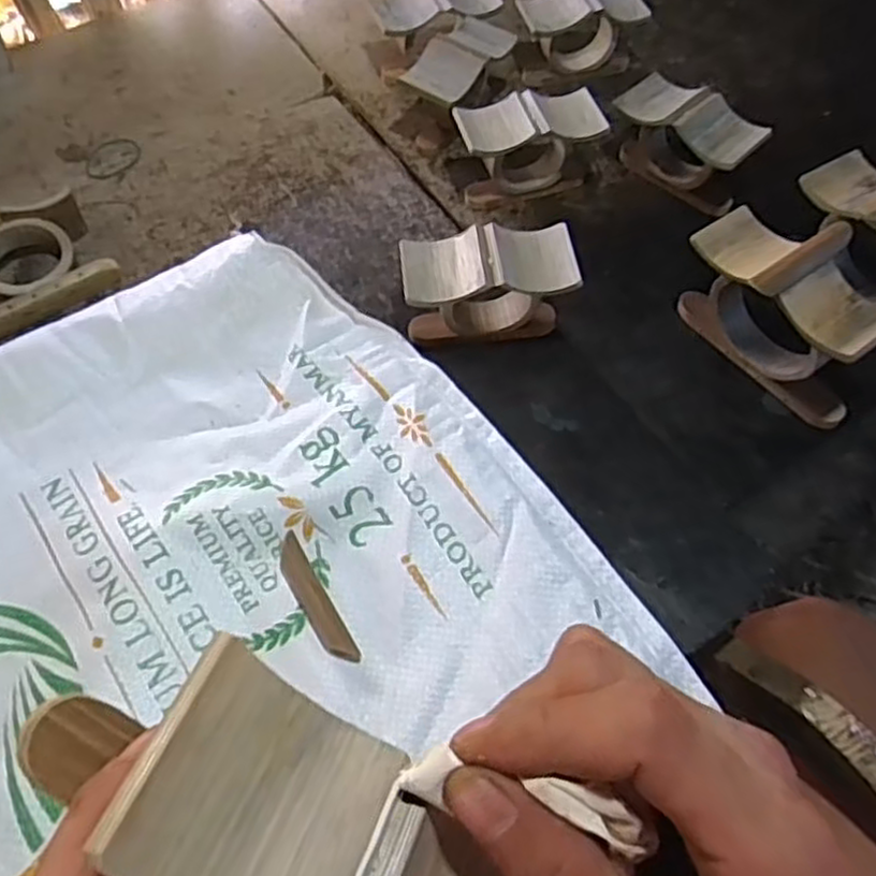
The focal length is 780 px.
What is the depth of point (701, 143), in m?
0.595
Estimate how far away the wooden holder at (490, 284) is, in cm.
52.4
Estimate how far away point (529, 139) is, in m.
0.593
